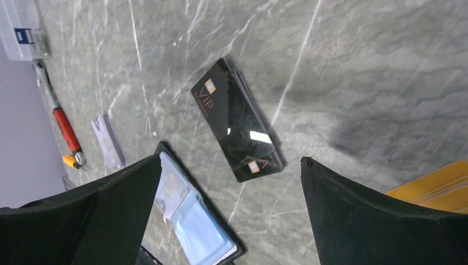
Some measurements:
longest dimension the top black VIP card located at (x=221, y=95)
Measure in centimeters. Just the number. 10.0
